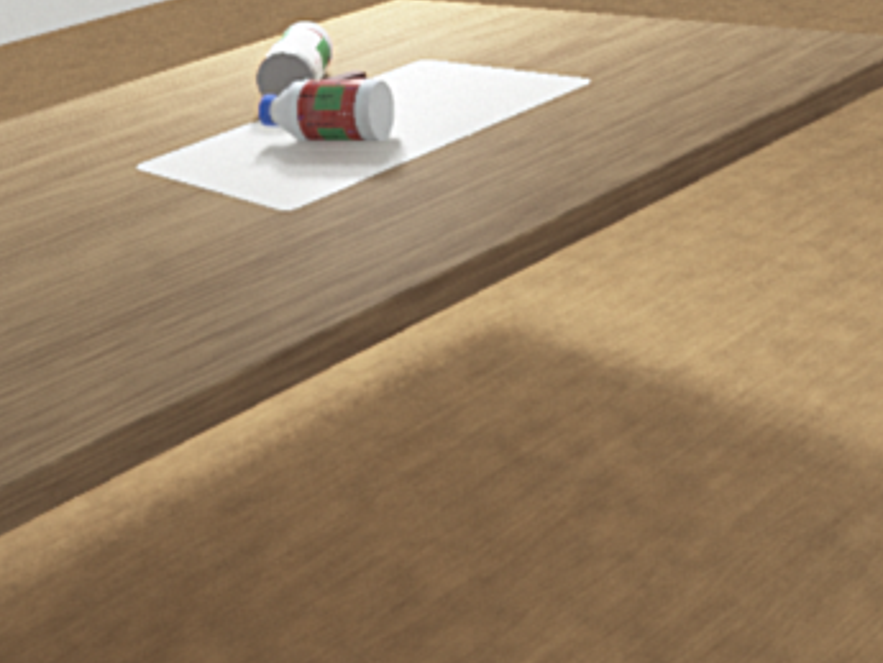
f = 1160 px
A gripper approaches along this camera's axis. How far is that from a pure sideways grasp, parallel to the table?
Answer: about 27°
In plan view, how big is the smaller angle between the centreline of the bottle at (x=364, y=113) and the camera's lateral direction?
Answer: about 22°
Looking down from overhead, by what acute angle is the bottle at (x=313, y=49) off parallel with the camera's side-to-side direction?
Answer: about 86°
